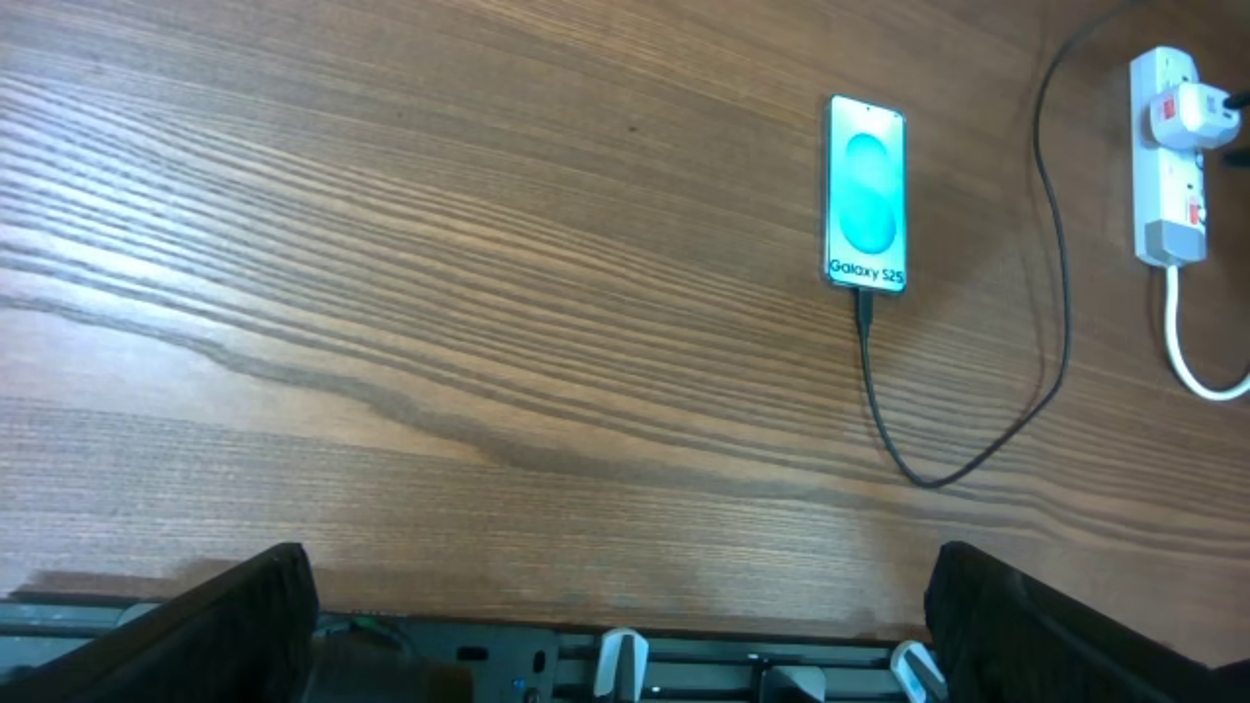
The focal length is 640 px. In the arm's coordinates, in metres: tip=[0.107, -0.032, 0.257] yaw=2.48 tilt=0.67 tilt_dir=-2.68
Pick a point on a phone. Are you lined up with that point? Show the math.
Phone: at (866, 178)
Where the gripper would land if lowered vertically: (463, 478)
Gap right in the picture: about 0.278 m
Gap up in the picture: about 0.215 m
Picture right, in the arm's axes = (cos(yaw), sin(yaw)) = (cos(2.48), sin(2.48)) = (-0.789, 0.614)
Picture up, in the arm's axes = (-sin(yaw), cos(yaw)) = (-0.614, -0.789)
Move = gap right * picture right + gap up * picture up = 0.278 * (-0.789, 0.614) + 0.215 * (-0.614, -0.789) = (-0.351, 0.001) m
Target = tip + move = (0.107, -0.032) + (-0.351, 0.001) = (-0.244, -0.031) m
Length of the move = sqrt((-0.351)^2 + 0.001^2) = 0.351 m
Lined up (within 0.02 m)? 0.351 >= 0.02, so no
